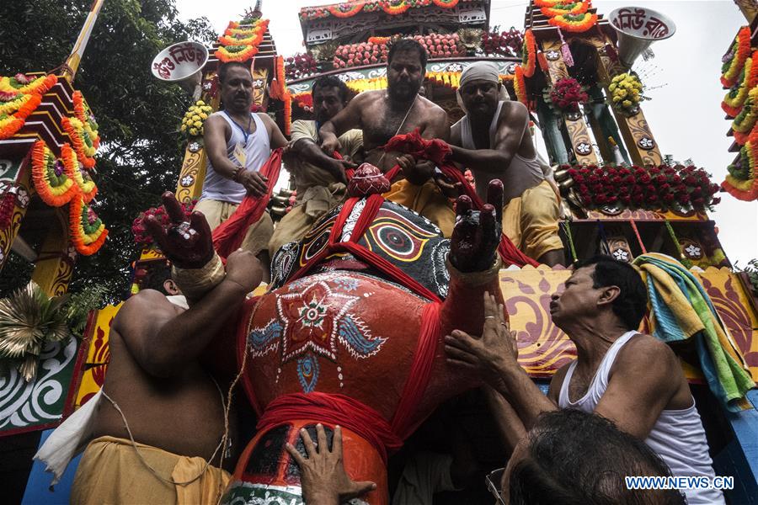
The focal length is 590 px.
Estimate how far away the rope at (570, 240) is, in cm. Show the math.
Edge pixels: (563, 220), (574, 264)
Real size: about 38.9 cm
Apparent size = sqrt((574 - 563)^2 + (264 - 220)^2) = 45 px
Depth = focal length * real size / apparent size = 590 * 38.9 / 45 = 510.0 cm
